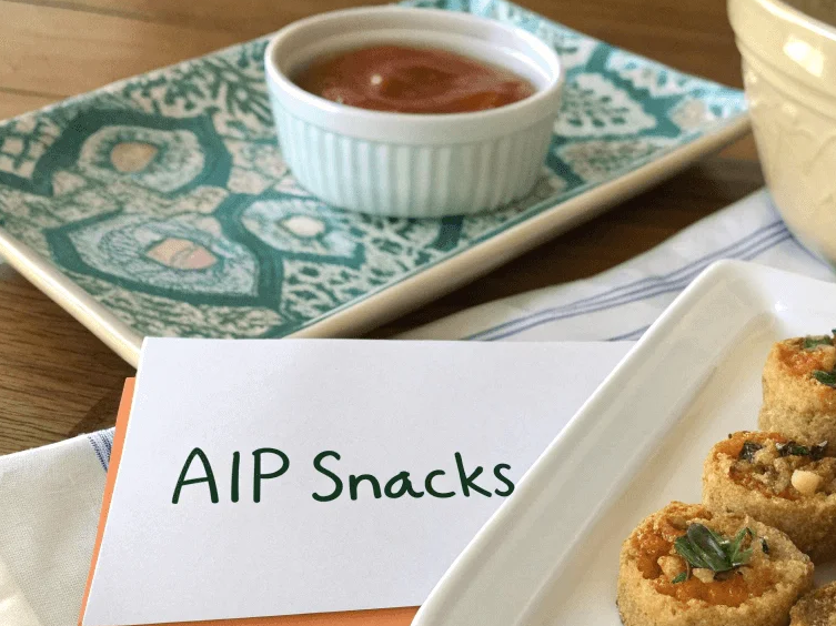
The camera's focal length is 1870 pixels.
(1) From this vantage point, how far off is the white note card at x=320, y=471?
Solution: 17.6 inches.
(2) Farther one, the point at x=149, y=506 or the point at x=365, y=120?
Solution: The point at x=365, y=120.
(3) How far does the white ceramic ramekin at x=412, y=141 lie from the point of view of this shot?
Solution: 21.1 inches.
